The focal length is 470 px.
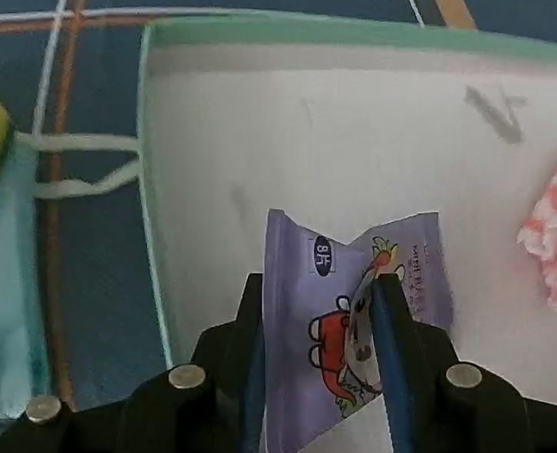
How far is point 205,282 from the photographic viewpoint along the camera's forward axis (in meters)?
0.163

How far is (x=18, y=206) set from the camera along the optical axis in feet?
0.436

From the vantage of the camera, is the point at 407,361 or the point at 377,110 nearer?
the point at 407,361

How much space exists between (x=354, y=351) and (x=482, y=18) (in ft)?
0.847

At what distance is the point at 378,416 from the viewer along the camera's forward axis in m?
0.161

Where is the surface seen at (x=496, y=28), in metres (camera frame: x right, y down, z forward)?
(0.145, -0.130, 0.271)

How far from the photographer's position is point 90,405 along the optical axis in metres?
0.140

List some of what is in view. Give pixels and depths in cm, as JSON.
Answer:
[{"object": "tray", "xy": [320, 31], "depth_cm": 18.8}, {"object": "purple packet", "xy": [357, 315], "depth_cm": 11.3}]

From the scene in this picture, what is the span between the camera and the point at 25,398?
119 mm

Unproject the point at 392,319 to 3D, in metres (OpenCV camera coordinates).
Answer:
(0.023, 0.020, 0.094)

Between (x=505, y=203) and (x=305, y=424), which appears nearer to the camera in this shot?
(x=305, y=424)

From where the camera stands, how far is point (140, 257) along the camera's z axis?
16.3 cm

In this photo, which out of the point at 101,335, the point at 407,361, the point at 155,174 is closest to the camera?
the point at 407,361

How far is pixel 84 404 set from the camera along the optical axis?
140 mm

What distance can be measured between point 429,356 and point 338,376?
0.033 meters

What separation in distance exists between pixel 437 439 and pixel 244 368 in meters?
0.035

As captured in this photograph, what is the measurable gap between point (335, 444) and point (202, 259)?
0.264 ft

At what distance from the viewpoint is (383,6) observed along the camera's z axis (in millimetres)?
248
